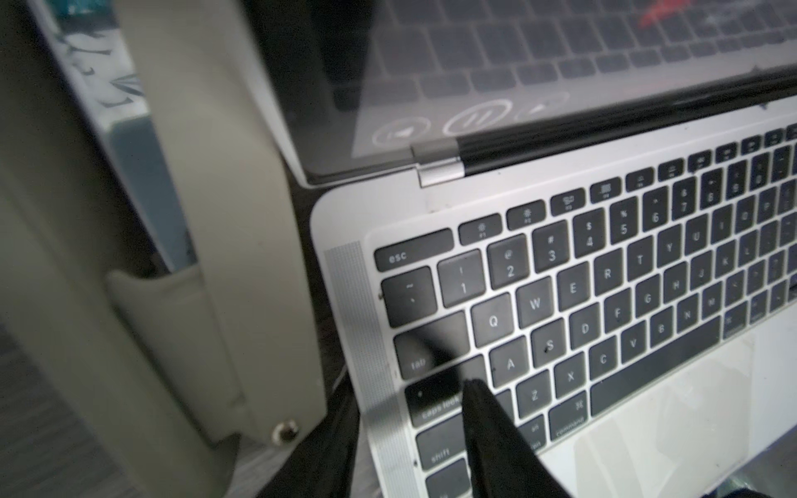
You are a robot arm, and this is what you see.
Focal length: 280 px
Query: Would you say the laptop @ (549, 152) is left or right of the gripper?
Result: Pretty sure it's right.
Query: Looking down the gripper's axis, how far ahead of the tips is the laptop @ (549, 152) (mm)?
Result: Still 38 mm.
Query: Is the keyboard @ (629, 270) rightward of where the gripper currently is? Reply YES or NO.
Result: YES
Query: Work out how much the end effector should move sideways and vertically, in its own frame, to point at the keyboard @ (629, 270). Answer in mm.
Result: The gripper should go 93 mm to the right and 25 mm up.
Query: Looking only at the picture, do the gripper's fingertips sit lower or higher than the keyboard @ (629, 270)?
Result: In the picture, the gripper's fingertips appear lower than the keyboard @ (629, 270).
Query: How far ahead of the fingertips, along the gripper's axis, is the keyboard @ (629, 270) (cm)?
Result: 3.6 cm from the fingertips.
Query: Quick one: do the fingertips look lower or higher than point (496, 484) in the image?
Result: The fingertips are higher in the image.
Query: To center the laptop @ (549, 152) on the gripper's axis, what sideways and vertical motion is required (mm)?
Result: The in-plane displacement from the gripper axis to the laptop @ (549, 152) amounts to 50 mm to the right and 69 mm up.
